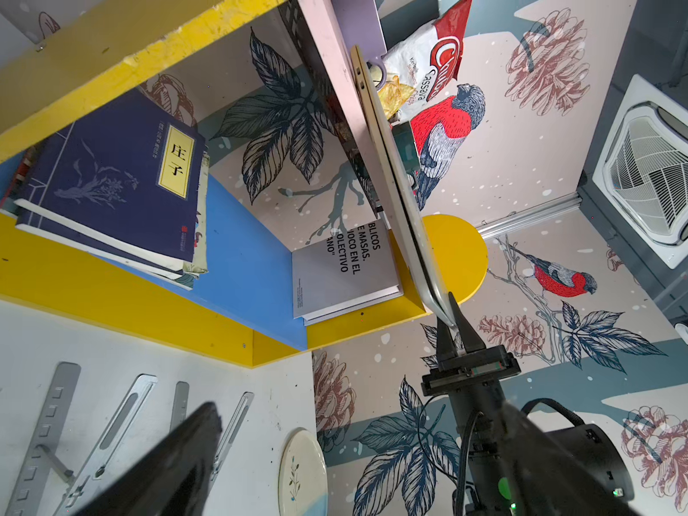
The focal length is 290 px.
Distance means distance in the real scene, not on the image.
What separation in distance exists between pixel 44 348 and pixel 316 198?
0.595m

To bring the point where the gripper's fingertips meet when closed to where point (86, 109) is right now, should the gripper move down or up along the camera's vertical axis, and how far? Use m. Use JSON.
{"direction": "up", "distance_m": 0.133}

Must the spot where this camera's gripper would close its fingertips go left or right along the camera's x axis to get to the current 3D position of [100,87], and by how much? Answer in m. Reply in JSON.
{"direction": "left", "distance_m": 0.146}

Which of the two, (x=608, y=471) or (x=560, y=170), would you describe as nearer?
(x=608, y=471)

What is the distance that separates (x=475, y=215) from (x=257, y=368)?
75.6 cm

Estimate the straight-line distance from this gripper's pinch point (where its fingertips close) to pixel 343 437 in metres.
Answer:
0.881

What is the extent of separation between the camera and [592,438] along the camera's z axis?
253 mm

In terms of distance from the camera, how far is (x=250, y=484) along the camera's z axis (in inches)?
21.77

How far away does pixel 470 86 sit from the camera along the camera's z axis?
0.601 meters

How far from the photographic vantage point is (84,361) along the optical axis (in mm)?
375

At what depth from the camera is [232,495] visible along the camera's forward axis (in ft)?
1.678

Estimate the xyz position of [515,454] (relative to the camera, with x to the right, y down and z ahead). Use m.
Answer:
(0.052, 0.055, 0.084)

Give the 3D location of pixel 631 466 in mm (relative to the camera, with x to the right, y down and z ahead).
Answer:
(616, 416, 588)

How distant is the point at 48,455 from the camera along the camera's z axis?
30.3 centimetres

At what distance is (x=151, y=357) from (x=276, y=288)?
21.0cm

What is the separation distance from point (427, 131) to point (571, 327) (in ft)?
2.019

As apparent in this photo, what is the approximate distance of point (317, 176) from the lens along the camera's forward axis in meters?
0.759

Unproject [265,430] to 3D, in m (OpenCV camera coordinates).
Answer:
(-0.164, 0.342, 0.633)

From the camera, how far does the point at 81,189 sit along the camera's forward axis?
0.255 meters

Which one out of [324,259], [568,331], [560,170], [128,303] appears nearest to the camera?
[128,303]

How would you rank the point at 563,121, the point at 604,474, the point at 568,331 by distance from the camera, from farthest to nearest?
the point at 568,331
the point at 563,121
the point at 604,474

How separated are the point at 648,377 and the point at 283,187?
38.59 inches

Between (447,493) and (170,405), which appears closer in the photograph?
(170,405)

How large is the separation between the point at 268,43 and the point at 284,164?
247 mm

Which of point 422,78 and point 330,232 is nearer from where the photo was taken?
point 422,78

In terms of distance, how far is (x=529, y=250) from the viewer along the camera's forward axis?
87.7cm

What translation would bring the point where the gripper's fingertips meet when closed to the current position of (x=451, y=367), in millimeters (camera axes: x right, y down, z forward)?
(110, 61, 209)
